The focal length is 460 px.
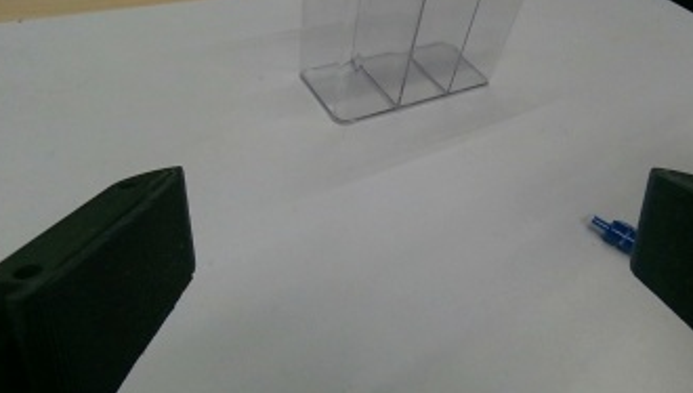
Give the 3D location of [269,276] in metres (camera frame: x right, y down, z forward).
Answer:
(-0.033, 0.035, 0.206)

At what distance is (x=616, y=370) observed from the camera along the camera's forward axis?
190mm

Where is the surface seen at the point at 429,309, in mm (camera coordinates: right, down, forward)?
(37, 50, 202)

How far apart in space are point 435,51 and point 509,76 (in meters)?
0.095

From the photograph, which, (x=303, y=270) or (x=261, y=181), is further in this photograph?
(x=261, y=181)

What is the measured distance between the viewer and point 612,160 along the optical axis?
281 millimetres

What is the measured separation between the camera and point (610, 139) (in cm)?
29.5

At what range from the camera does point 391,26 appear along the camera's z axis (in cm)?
23.6

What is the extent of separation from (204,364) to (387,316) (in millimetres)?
75

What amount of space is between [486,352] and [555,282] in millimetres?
55

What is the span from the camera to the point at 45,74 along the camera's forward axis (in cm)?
27.9

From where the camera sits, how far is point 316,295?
202 millimetres

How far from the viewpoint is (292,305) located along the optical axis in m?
0.198

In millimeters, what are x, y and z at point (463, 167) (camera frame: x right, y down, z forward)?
(69, -17, 263)

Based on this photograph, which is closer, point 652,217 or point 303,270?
point 652,217

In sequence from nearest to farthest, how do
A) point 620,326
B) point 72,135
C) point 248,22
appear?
point 620,326
point 72,135
point 248,22

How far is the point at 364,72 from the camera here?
0.253 m

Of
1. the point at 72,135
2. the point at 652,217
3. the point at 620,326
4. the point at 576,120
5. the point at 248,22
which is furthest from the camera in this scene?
the point at 248,22

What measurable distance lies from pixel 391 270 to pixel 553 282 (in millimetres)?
80

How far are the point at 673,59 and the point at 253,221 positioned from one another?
0.399 metres

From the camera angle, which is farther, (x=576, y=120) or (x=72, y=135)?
(x=576, y=120)

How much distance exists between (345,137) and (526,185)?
109 mm

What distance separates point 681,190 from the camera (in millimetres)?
77
